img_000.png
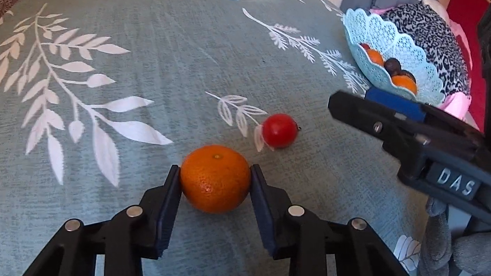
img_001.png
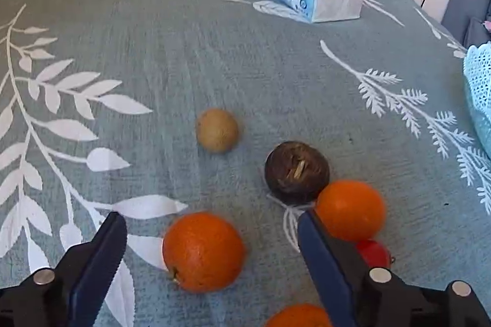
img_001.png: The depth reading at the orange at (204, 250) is 12 centimeters.
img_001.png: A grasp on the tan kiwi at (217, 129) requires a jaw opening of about 3 centimeters.
